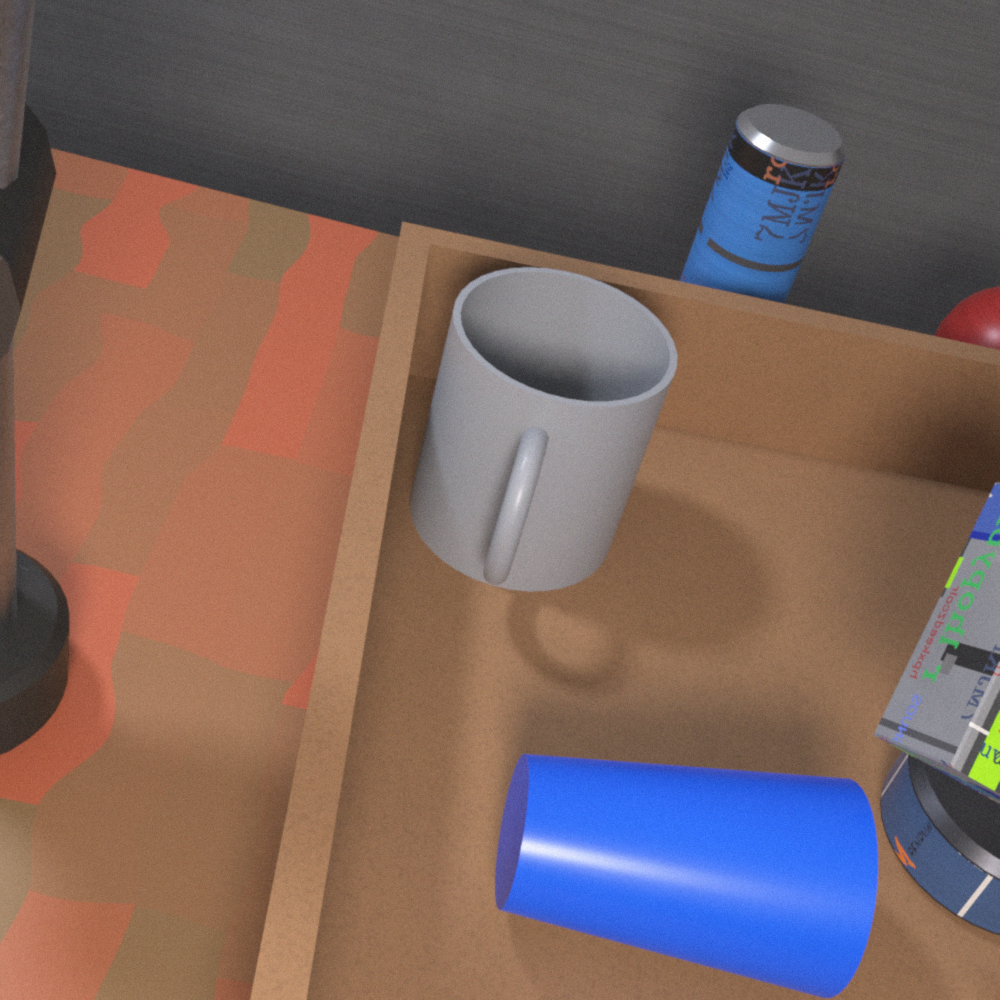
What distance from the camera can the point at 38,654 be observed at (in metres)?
0.461

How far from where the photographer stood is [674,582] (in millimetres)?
602

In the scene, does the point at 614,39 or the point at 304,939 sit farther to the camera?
the point at 614,39

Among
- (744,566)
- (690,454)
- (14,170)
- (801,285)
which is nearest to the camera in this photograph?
(14,170)

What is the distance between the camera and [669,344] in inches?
21.92

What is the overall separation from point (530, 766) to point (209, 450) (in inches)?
9.35

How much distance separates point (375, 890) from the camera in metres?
0.460

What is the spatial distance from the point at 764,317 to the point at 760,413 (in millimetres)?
55

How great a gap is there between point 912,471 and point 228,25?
59.9 cm

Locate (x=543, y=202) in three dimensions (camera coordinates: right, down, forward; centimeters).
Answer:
(3.3, -22.4, 106.5)

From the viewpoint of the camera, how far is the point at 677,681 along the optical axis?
1.834 feet

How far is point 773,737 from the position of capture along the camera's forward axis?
0.548 meters

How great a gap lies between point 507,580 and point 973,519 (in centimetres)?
25.1

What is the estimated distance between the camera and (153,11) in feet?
3.299

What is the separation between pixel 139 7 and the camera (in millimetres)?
1005

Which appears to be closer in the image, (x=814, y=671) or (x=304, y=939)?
(x=304, y=939)

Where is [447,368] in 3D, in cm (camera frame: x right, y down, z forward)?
(-2.0, -5.1, 54.4)
